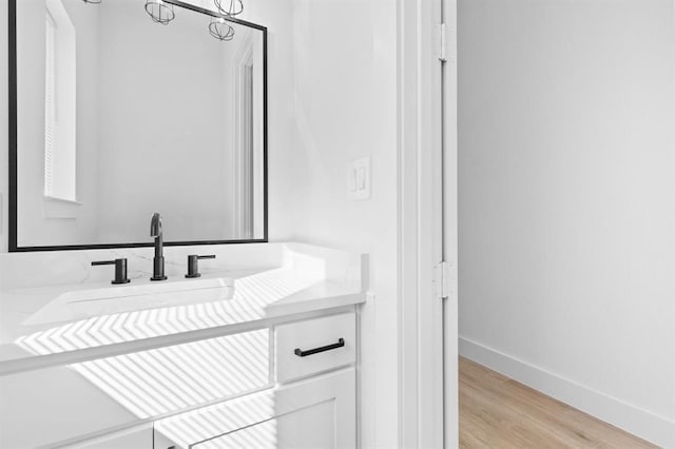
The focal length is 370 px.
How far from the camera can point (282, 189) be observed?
1.69 meters

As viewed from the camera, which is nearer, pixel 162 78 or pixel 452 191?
pixel 452 191

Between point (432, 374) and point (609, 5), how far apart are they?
6.46 ft

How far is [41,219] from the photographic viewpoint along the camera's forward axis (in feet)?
4.02

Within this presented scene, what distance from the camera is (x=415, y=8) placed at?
1.05 metres

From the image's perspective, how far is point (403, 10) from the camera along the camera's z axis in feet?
3.40

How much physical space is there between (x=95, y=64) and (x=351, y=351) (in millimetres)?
1346

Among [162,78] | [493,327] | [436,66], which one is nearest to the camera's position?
[436,66]

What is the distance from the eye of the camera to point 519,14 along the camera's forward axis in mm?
2254

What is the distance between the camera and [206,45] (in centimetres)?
154

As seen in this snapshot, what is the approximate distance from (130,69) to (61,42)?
0.69 ft

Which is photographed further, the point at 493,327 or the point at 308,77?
the point at 493,327

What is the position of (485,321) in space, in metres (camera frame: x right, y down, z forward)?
(1.01, 0.66, 2.52)

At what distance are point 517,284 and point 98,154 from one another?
2.29 m

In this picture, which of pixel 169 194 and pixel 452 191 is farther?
pixel 169 194

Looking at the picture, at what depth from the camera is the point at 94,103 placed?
1.33 metres

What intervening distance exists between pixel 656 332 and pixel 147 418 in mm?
2057

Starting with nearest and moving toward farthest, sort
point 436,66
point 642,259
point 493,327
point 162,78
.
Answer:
point 436,66, point 162,78, point 642,259, point 493,327

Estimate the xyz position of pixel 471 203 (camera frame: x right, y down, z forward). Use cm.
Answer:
(95, -15, 261)

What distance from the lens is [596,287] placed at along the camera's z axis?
190cm

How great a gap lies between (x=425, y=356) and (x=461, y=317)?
1.79 meters

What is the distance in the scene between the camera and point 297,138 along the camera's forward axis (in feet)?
5.49

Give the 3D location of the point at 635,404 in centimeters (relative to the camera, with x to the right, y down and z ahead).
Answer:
(141, 85, 175)
